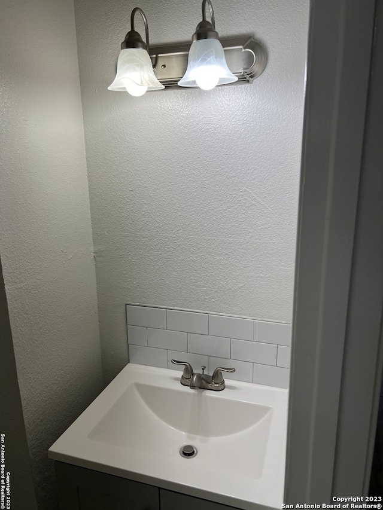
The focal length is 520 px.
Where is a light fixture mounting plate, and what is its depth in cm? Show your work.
Pixel: (235, 57)
Endpoints: (152, 63), (266, 57)
Span in pixels = √((266 − 152)² + (63 − 57)²) = 114 px
Actual span ≈ 32.8 cm
Distance = focal length × actual span / span in pixels = 520 × 32.8 / 114 = 149.6 cm
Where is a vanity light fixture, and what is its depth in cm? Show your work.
Pixel: (187, 60)
Endpoints: (117, 64), (266, 55)
Span in pixels = √((266 − 117)² + (64 − 55)²) = 149 px
Actual span ≈ 41.8 cm
Distance = focal length × actual span / span in pixels = 520 × 41.8 / 149 = 145.9 cm
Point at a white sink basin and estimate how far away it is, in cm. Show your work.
Pixel: (178, 421)
Endpoints: (74, 423), (284, 450)
Span in pixels = √((284 − 74)² + (450 − 423)²) = 212 px
Actual span ≈ 64.0 cm
Distance = focal length × actual span / span in pixels = 520 × 64.0 / 212 = 157.0 cm
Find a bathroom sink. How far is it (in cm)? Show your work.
Pixel: (188, 425)
Endpoints: (104, 416), (267, 436)
Span in pixels = √((267 − 104)² + (436 − 416)²) = 164 px
Actual span ≈ 51.4 cm
Distance = focal length × actual span / span in pixels = 520 × 51.4 / 164 = 163.0 cm
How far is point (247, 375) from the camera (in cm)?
170.2
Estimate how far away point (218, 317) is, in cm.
168.5
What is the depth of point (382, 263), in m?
0.808
